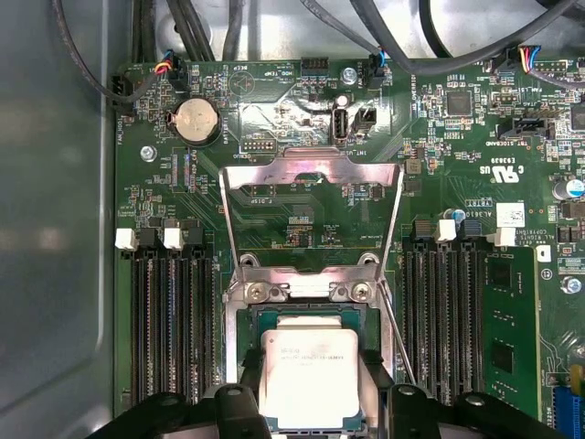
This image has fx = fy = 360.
does the spot at (x=441, y=272) exceed 29 centimeters in distance from the camera
Return JSON.
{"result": false}
Identify the one closer to the camera: the spot at (x=542, y=366) or the spot at (x=218, y=16). Return JSON.
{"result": "spot at (x=542, y=366)"}
what is distance of the spot at (x=479, y=262) to the camera
(in centimeters) Return JSON.
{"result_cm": 16.0}
Please tell me the depth of the spot at (x=341, y=133) as seen from the camera. (in centimeters) Return JSON.
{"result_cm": 15.7}
i need the depth for the spot at (x=155, y=240)
(in centimeters) Return JSON.
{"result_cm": 15.3}
What distance is there between the spot at (x=155, y=240) and the spot at (x=542, y=366), in centimeters? Return JSON.
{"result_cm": 18.2}
I need to know if the spot at (x=295, y=335) is closer than 20 centimeters to the camera. Return JSON.
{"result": true}
